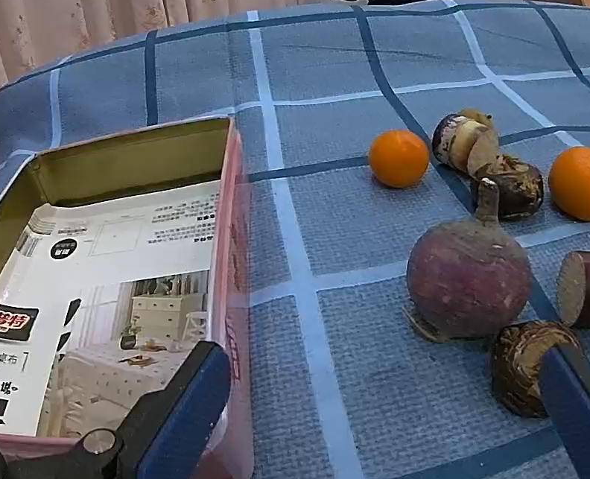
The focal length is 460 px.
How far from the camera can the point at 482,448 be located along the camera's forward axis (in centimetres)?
14.3

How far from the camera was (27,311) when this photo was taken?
0.223 metres

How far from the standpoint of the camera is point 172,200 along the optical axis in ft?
0.937

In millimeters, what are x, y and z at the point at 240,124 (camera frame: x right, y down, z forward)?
(-46, -91, 359)

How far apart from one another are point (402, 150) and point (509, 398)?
15.5cm

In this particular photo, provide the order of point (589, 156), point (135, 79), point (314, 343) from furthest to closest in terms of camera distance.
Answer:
point (135, 79)
point (589, 156)
point (314, 343)

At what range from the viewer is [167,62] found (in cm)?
40.3

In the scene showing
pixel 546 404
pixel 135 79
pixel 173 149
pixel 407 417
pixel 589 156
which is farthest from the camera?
pixel 135 79

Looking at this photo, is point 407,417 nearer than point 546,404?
No

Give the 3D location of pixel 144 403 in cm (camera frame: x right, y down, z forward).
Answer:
(-3.3, 3.4, 9.0)

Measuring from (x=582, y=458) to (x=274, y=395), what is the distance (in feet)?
0.406

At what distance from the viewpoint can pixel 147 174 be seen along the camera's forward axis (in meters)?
0.290

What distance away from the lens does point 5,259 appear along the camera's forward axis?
0.239 metres

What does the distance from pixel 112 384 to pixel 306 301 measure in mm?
98

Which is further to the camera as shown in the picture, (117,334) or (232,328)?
(117,334)

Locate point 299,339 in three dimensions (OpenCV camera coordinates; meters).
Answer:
(0.001, 0.043, 0.195)

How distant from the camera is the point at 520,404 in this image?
14.5 cm

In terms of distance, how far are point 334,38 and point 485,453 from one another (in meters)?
0.379

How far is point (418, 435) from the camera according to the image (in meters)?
0.153

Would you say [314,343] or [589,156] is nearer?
[314,343]

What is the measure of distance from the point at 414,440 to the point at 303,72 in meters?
0.335

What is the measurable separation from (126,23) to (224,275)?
4.629 ft

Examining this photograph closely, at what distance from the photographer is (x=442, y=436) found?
0.495 feet
